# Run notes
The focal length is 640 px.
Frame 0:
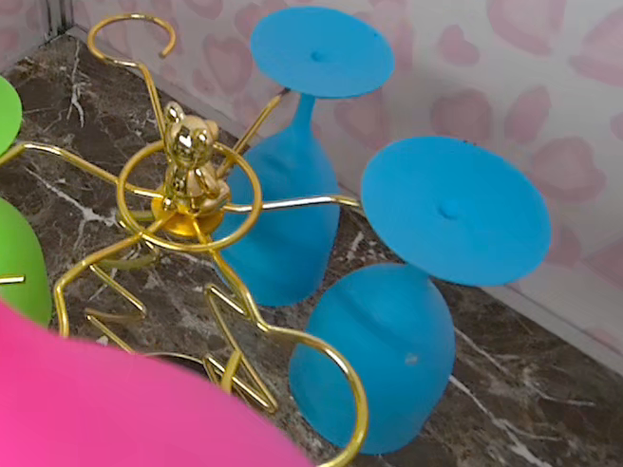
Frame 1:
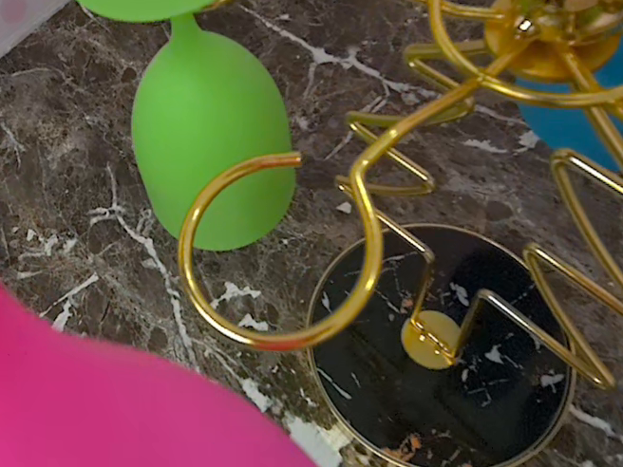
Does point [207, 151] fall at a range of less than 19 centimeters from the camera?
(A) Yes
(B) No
B
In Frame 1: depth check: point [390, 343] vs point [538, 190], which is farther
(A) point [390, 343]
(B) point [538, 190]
B
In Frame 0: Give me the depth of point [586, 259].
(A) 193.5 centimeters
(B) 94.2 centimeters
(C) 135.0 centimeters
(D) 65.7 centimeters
D
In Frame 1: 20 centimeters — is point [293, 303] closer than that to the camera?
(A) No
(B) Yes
A
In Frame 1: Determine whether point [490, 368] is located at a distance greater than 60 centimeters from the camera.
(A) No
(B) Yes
A
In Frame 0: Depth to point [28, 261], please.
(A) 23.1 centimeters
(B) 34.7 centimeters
B
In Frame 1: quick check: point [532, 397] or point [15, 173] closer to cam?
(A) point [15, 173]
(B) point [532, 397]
B
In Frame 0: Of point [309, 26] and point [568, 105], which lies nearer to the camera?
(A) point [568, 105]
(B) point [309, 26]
B
